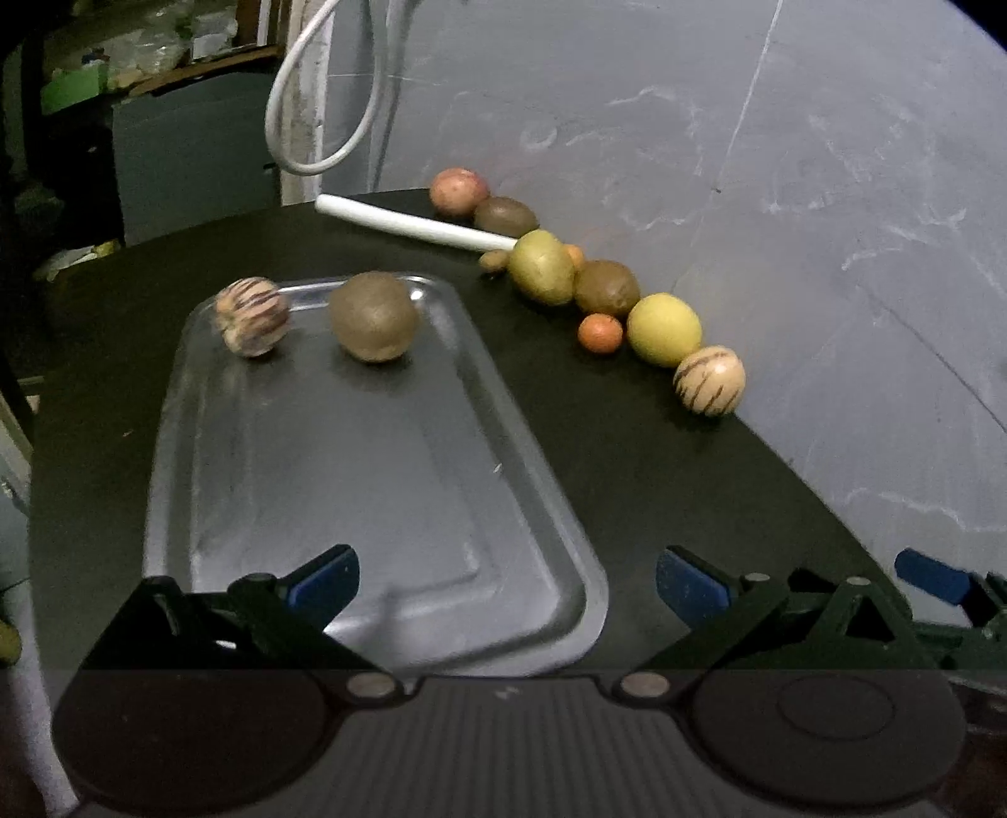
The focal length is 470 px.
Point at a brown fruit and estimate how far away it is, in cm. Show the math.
Position in the image: (606, 288)
Edges: (575, 282), (640, 294)
Span in pixels = √((640 - 575)² + (294 - 282)²) = 66 px
Actual span ≈ 5.2 cm
Distance from the camera = focal length × actual span / span in pixels = 470 × 5.2 / 66 = 37.0 cm
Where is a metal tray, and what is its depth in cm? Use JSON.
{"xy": [414, 461], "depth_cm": 24.8}
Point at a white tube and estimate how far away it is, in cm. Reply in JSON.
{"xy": [432, 231], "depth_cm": 41.1}
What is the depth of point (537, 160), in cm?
41.2
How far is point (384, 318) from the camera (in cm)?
26.9
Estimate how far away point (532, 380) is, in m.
0.315
